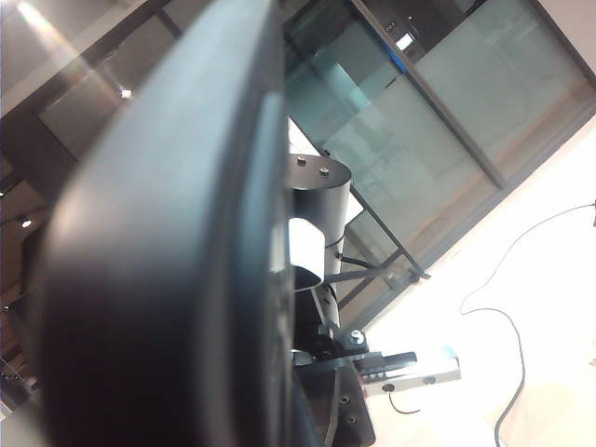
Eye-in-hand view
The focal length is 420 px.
Depth estimate for the point at <312, 102>, please.
A) 2.51m
B) 4.08m
=> A
From the camera, how far is the point at <409, 228>?
A) 1.55m
B) 2.53m
=> B
What's the range from the camera to the point at <467, 99>?
A) 23.52m
B) 5.30m
C) 2.52m
D) 11.17m
=> C
